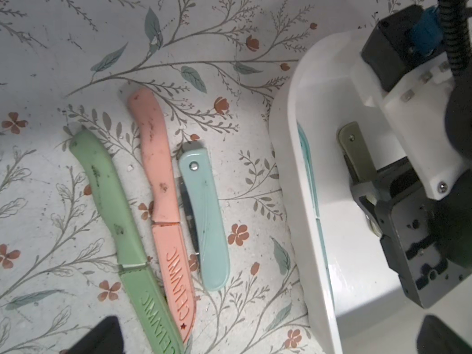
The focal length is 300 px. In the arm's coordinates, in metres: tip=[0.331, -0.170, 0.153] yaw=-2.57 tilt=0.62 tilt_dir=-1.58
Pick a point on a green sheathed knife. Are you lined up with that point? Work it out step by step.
Green sheathed knife: pixel (122, 226)
Spot straight below the gripper: (203, 243)
Offset right in the image ≈ -0.052 m
Offset up in the image ≈ 0.014 m
Image right, in the arm's axes = (cos(yaw), sin(yaw)) = (cos(-2.57), sin(-2.57)) = (-0.841, -0.541)
Image up, in the arm's axes = (-sin(yaw), cos(yaw)) = (0.541, -0.841)
Move = offset right · image right + offset up · image up = -0.052 · (-0.841, -0.541) + 0.014 · (0.541, -0.841) = (0.051, 0.016) m
Goal = tip + move = (0.331, -0.170) + (0.051, 0.016) = (0.382, -0.154) m
Length of the move = √(0.051² + 0.016²) = 0.053 m
Lined up (within 0.02 m)? 0.053 ≥ 0.02, so no
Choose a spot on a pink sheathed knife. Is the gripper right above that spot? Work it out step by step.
Pink sheathed knife: pixel (159, 189)
Spot straight below the gripper: (203, 243)
Offset right in the image ≈ -0.029 m
Offset up in the image ≈ 0.036 m
Image right, in the arm's axes = (cos(yaw), sin(yaw)) = (cos(-2.57), sin(-2.57)) = (-0.841, -0.541)
Image up, in the arm's axes = (-sin(yaw), cos(yaw)) = (0.541, -0.841)
Move = offset right · image right + offset up · image up = -0.029 · (-0.841, -0.541) + 0.036 · (0.541, -0.841) = (0.044, -0.015) m
Goal = tip + move = (0.331, -0.170) + (0.044, -0.015) = (0.375, -0.185) m
Length of the move = √(0.044² + (-0.015)²) = 0.046 m
Lined up (within 0.02 m)? 0.046 ≥ 0.02, so no
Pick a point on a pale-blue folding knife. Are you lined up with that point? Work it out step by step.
Pale-blue folding knife: pixel (202, 217)
Spot straight below the gripper: (203, 243)
Offset right in the image ≈ -0.001 m
Offset up in the image ≈ 0.017 m
Image right, in the arm's axes = (cos(yaw), sin(yaw)) = (cos(-2.57), sin(-2.57)) = (-0.841, -0.541)
Image up, in the arm's axes = (-sin(yaw), cos(yaw)) = (0.541, -0.841)
Move = offset right · image right + offset up · image up = -0.001 · (-0.841, -0.541) + 0.017 · (0.541, -0.841) = (0.010, -0.014) m
Goal = tip + move = (0.331, -0.170) + (0.010, -0.014) = (0.341, -0.184) m
Length of the move = √(0.010² + (-0.014)²) = 0.017 m
Lined up (within 0.02 m)? 0.017 < 0.02, so yes
